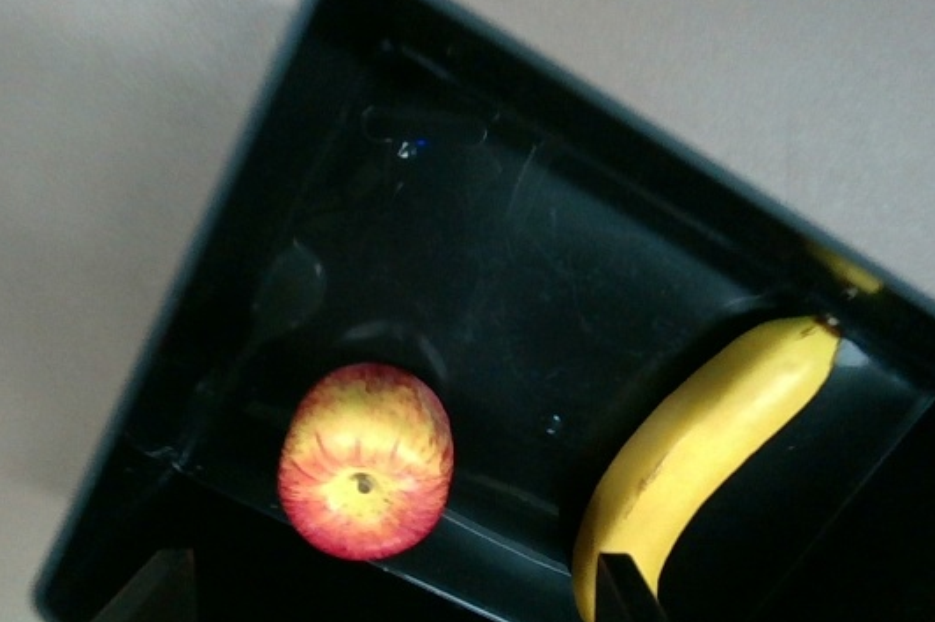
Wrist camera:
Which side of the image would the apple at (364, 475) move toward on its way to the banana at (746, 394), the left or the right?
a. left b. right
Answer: b.
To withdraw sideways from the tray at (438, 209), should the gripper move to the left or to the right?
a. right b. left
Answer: b.
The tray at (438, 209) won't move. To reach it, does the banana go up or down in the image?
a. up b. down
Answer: a.
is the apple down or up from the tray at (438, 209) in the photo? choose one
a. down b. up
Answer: a.
